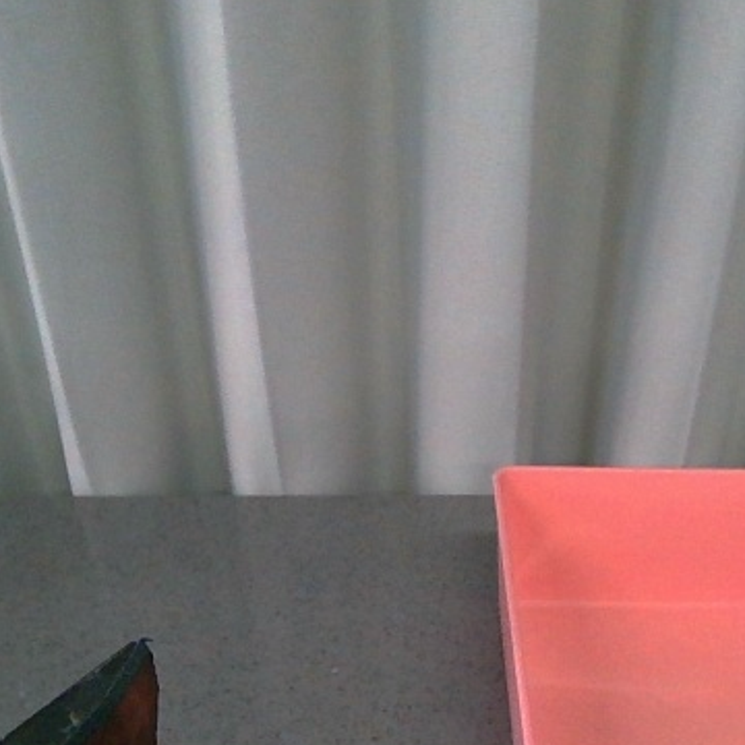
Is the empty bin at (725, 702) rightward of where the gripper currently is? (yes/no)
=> yes
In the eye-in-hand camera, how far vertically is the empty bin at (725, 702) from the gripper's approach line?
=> 293 millimeters down
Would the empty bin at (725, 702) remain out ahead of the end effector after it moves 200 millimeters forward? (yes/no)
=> yes
